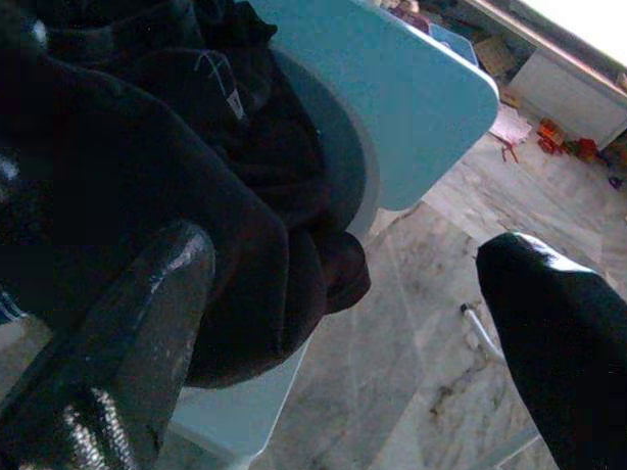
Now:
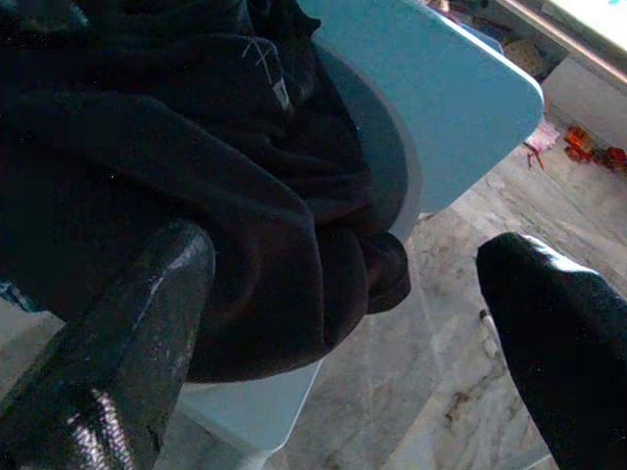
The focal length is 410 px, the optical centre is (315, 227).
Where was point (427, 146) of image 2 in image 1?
[390, 145]
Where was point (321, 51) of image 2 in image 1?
[278, 57]
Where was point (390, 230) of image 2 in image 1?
[348, 229]
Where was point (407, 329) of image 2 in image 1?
[390, 327]
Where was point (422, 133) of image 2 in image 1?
[384, 132]
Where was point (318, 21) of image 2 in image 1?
[274, 27]
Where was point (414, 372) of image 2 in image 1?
[398, 369]
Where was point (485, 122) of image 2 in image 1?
[444, 119]
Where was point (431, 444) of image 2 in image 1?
[418, 440]
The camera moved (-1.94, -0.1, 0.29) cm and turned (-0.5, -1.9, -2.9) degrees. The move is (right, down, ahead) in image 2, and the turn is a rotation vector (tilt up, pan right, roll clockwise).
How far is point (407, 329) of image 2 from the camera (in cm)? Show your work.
Match in image 1: (390, 327)
Lens distortion: small
Without the rotation = (390, 327) rotated by (0.5, 1.9, 2.9) degrees = (399, 328)
Disparity in x = 399 - 407 = -8 px, too small to triangulate
Depth by eye ≈ 93.9 cm
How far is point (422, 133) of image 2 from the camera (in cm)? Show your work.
Match in image 1: (384, 132)
Lens distortion: small
Without the rotation = (384, 132) rotated by (0.5, 1.9, 2.9) degrees = (403, 132)
Disparity in x = 403 - 422 = -19 px
Pixels from centre = 403 - 315 = 88 px
Depth = (focal length × move right - pixels from centre × move ahead) / disparity = (410 × (-1.94) - 88 × 0.29) / (-19) = (-795.4 - 25.52) / (-19) = -820.92 / (-19) = 43.2 cm
